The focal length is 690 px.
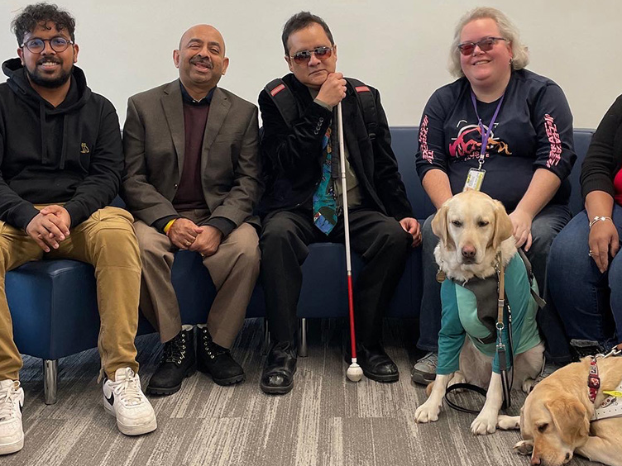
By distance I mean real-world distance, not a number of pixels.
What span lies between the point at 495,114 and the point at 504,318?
3.09 ft

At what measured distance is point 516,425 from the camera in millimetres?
2089

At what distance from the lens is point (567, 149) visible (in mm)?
2651

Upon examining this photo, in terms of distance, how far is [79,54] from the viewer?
3.66 m

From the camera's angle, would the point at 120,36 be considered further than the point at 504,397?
Yes

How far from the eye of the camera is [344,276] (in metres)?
2.75

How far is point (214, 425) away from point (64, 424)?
49cm

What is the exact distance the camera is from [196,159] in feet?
9.31

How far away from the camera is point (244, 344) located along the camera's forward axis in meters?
3.02

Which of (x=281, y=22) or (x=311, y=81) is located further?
(x=281, y=22)

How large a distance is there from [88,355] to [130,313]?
2.26ft

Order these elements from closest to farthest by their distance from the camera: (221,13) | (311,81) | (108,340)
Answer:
(108,340) < (311,81) < (221,13)

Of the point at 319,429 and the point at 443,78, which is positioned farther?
the point at 443,78

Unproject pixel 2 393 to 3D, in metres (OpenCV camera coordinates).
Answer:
(-0.96, 0.50, 2.18)

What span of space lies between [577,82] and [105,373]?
8.91ft

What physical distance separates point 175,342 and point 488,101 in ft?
5.14

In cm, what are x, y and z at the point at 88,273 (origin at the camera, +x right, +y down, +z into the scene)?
(-78, 14, 246)

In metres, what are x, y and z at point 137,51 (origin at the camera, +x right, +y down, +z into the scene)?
(-0.90, -0.94, 3.62)

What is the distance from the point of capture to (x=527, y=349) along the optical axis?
2262 mm

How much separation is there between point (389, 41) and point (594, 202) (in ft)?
5.11

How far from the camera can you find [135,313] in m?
2.37

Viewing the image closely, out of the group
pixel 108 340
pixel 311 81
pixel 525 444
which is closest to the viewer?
pixel 525 444

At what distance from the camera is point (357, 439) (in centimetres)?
209
